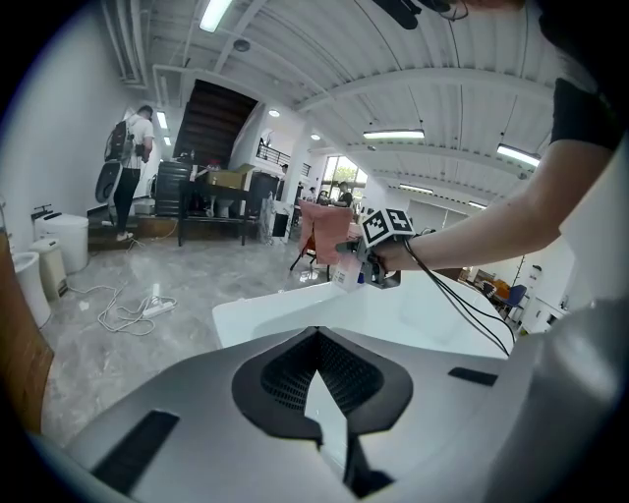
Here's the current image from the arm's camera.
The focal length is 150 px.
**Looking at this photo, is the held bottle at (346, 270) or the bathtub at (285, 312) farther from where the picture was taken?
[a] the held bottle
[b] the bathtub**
a

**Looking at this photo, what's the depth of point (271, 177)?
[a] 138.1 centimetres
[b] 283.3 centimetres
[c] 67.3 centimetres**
b

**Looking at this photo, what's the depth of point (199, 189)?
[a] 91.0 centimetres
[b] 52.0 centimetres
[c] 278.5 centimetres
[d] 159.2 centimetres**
d

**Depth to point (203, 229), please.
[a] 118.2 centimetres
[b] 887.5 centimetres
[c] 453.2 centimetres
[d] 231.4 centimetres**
d

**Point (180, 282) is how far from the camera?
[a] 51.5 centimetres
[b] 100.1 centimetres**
b

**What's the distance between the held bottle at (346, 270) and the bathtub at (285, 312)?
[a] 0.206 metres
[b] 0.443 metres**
a

